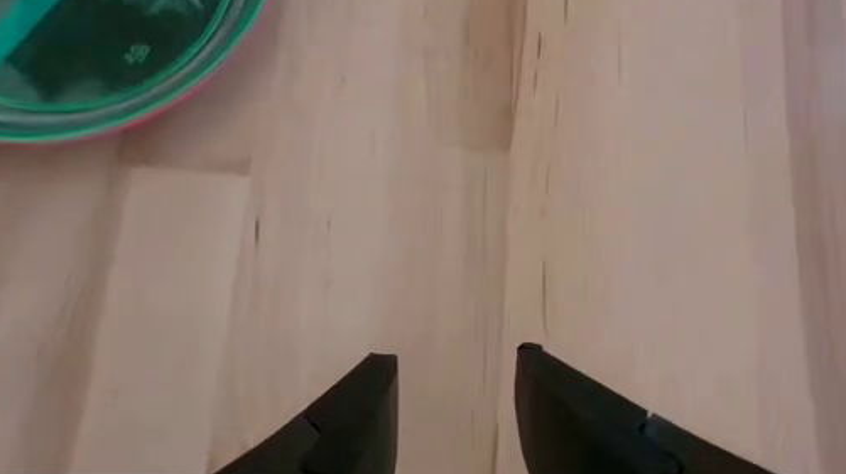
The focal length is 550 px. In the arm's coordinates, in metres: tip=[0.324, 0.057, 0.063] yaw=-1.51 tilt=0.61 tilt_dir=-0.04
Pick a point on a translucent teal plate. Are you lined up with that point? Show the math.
Translucent teal plate: pixel (46, 59)
Going straight down, the gripper lands at: (427, 381)
Error right in the picture: about -0.134 m
Error up in the picture: about 0.107 m
Picture right, in the arm's axes = (cos(yaw), sin(yaw)) = (cos(-1.51), sin(-1.51)) = (0.061, -0.998)
Picture up, in the arm's axes = (-sin(yaw), cos(yaw)) = (0.998, 0.061)
Move = error right * picture right + error up * picture up = -0.134 * (0.061, -0.998) + 0.107 * (0.998, 0.061) = (0.099, 0.140) m
New position = tip + move = (0.324, 0.057) + (0.099, 0.140) = (0.423, 0.197) m
Length of the move = sqrt(0.099^2 + 0.140^2) = 0.171 m
Lined up (within 0.02 m)? 0.171 >= 0.02, so no
